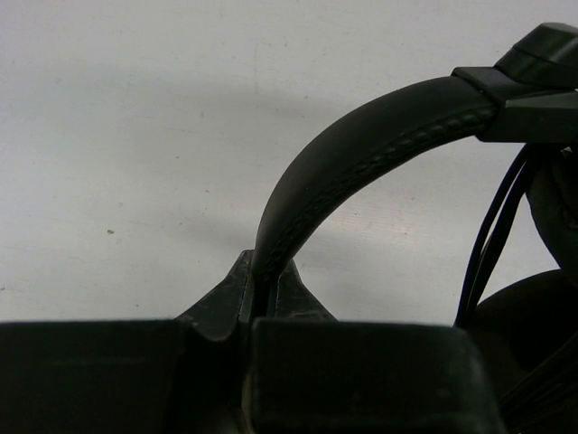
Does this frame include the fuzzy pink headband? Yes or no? No
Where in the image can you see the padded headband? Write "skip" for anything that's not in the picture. 361,154
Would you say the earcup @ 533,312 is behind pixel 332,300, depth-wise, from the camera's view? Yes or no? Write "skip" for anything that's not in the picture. No
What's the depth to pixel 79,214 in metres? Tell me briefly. The depth is 0.360 m.
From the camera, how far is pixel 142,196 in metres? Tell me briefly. Around 0.365 m.
